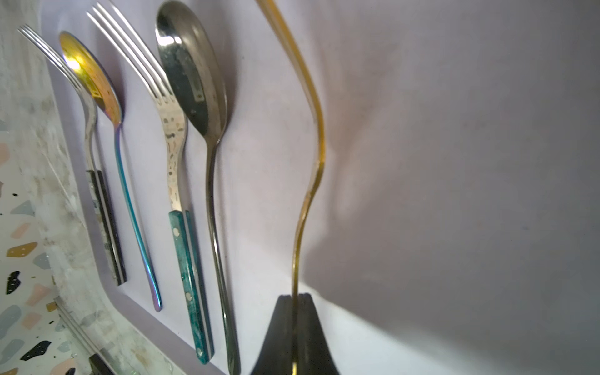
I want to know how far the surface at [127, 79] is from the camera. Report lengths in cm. Approximately 14.1 cm.
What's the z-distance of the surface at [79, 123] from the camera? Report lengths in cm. Roughly 19.6 cm from the viewpoint.
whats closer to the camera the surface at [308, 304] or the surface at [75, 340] The surface at [308, 304] is the nearer one.
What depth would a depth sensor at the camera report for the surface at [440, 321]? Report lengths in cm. The camera is 7.7 cm from the surface at [440, 321].
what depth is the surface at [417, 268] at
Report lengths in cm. It's about 7.7 cm away.
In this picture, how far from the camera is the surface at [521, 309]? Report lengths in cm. The depth is 6.4 cm.
